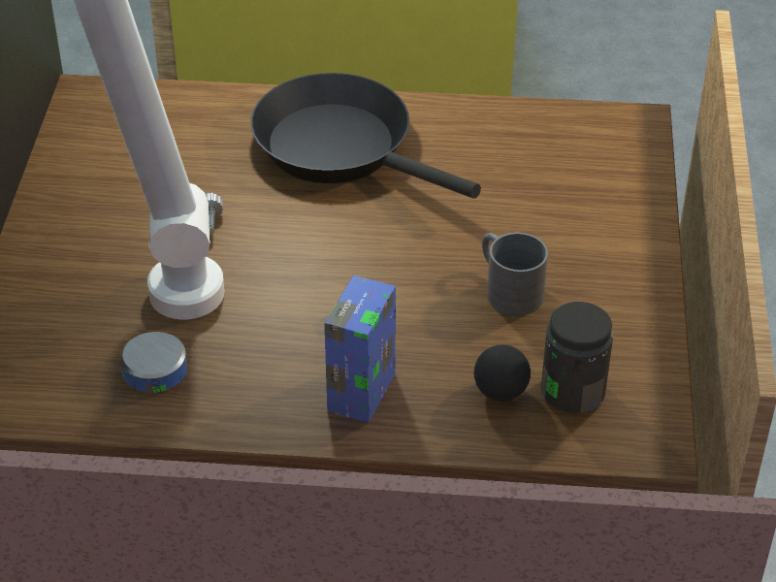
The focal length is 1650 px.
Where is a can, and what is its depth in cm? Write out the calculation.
Pixel: (153, 362)
Endpoints: (120, 362), (186, 362)
Apparent size = 186 - 120 = 66 px
True size ≈ 8.5 cm
Depth = focal length · true size / apparent size = 1650 · 8.5 / 66 = 212.5 cm
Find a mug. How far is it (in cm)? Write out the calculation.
Pixel: (515, 272)
Endpoints: (515, 233), (515, 314)
Apparent size = 314 - 233 = 81 px
True size ≈ 11.2 cm
Depth = focal length · true size / apparent size = 1650 · 11.2 / 81 = 228.1 cm
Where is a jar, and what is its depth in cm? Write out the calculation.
Pixel: (576, 357)
Endpoints: (571, 412), (583, 301)
Apparent size = √((583 - 571)² + (412 - 301)²) = 112 px
True size ≈ 14.5 cm
Depth = focal length · true size / apparent size = 1650 · 14.5 / 112 = 213.6 cm
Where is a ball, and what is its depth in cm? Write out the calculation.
Pixel: (501, 372)
Endpoints: (502, 344), (502, 401)
Apparent size = 401 - 344 = 57 px
True size ≈ 7.1 cm
Depth = focal length · true size / apparent size = 1650 · 7.1 / 57 = 205.5 cm
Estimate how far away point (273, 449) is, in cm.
206.7
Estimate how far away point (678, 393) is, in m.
2.139
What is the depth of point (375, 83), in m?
2.553
